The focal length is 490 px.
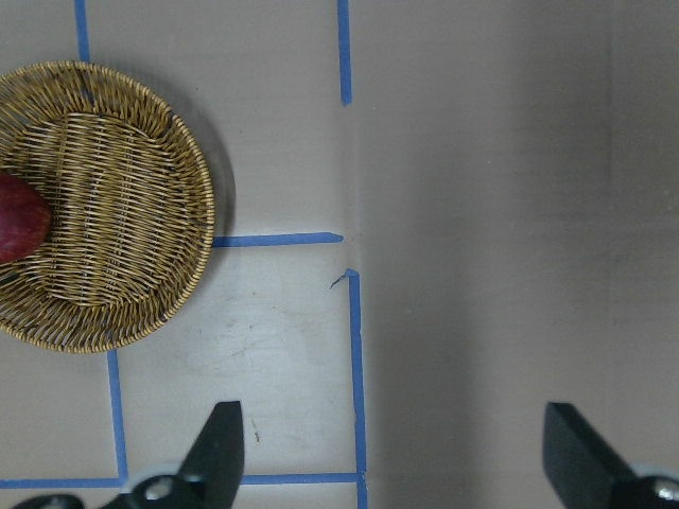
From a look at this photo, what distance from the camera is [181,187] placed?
44.0 cm

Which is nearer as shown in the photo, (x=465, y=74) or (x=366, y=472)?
(x=465, y=74)

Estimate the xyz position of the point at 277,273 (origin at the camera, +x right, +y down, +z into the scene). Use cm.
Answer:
(-6.2, 1.8, 45.8)

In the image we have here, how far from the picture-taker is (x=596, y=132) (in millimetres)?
443

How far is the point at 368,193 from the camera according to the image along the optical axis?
0.450 m

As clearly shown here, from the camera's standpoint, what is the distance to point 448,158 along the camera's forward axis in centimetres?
44.6

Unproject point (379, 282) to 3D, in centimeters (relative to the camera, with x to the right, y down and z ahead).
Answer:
(3.3, 2.7, 45.8)

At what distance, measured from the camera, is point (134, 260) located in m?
0.452

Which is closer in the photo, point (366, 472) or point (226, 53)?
point (226, 53)

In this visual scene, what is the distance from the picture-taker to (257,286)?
1.509 ft

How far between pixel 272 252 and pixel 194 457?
1.134ft

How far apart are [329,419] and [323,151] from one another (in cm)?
25.4

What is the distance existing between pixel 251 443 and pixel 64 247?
0.255 meters

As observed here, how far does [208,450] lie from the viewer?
4.69 inches

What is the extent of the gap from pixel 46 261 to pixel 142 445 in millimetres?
198

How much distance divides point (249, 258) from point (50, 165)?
7.71 inches

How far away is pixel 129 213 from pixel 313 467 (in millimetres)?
296

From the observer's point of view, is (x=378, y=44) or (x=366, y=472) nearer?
(x=378, y=44)

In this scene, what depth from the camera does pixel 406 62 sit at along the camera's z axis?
1.438 ft

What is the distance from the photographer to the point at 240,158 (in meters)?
0.448

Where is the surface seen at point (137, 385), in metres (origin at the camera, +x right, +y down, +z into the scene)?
(-0.199, 0.127, 0.471)
